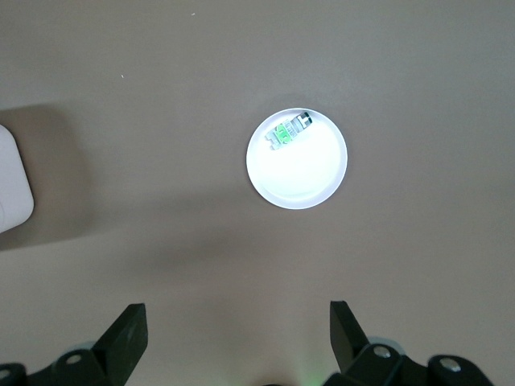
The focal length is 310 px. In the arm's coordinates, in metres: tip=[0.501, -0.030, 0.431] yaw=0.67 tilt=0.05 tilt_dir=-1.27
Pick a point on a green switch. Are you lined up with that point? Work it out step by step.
Green switch: at (288, 131)
Going straight down, the gripper lands at: (255, 189)
Gap right in the picture ≈ 0.060 m
Gap up in the picture ≈ 0.105 m
Picture right, in the arm's axes = (cos(yaw), sin(yaw)) = (cos(0.67), sin(0.67)) = (0.784, 0.621)
Picture up, in the arm's axes = (-sin(yaw), cos(yaw)) = (-0.621, 0.784)
Move = gap right × picture right + gap up × picture up = 0.060 × (0.784, 0.621) + 0.105 × (-0.621, 0.784) = (-0.018, 0.120) m
New position = tip + move = (0.501, -0.030) + (-0.018, 0.120) = (0.483, 0.090) m
Length of the move = √((-0.018)² + 0.120²) = 0.121 m
Lined up (within 0.02 m)? 0.121 ≥ 0.02, so no
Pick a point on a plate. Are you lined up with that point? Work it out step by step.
Plate: at (302, 173)
Going straight down, the gripper lands at: (255, 189)
Gap right in the picture ≈ 0.089 m
Gap up in the picture ≈ 0.028 m
Picture right, in the arm's axes = (cos(yaw), sin(yaw)) = (cos(0.67), sin(0.67)) = (0.784, 0.621)
Picture up, in the arm's axes = (-sin(yaw), cos(yaw)) = (-0.621, 0.784)
Move = gap right × picture right + gap up × picture up = 0.089 × (0.784, 0.621) + 0.028 × (-0.621, 0.784) = (0.052, 0.077) m
New position = tip + move = (0.501, -0.030) + (0.052, 0.077) = (0.553, 0.047) m
Length of the move = √(0.052² + 0.077²) = 0.093 m
Lined up (within 0.02 m)? 0.093 ≥ 0.02, so no
